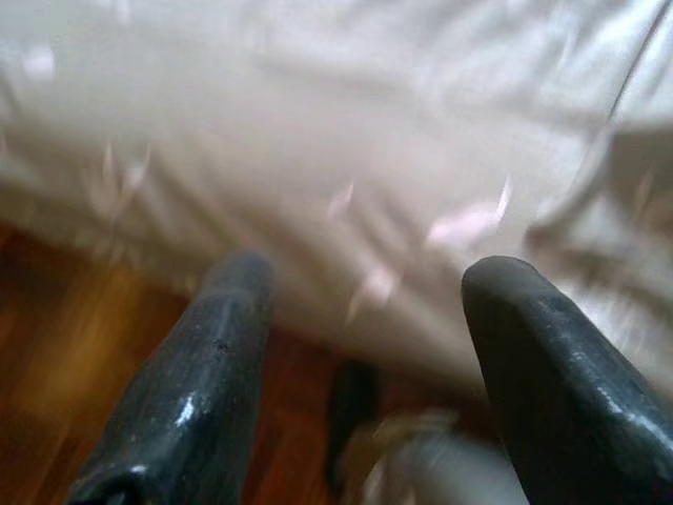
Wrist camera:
Q1. what depth is the spot at pixel 358,192 at
[1] 115cm
[2] 58cm
[3] 29cm
A1. [3]

Q2. I'd like the distance from the camera to the spot at pixel 163,152.
[1] 30cm
[2] 15cm
A2. [1]

Q3. Compute the depth of the spot at pixel 100,129 in camera coordinates.
[1] 31cm
[2] 217cm
[3] 59cm
[4] 113cm
A3. [1]

Q4. What is the Euclidean distance between the spot at pixel 163,152 and the spot at pixel 36,112?
[1] 20cm
[2] 38cm
[3] 74cm
[4] 10cm
A4. [4]

Q5. is the spot at pixel 36,112 behind the spot at pixel 516,297 depth-wise
[1] No
[2] Yes
A5. [2]

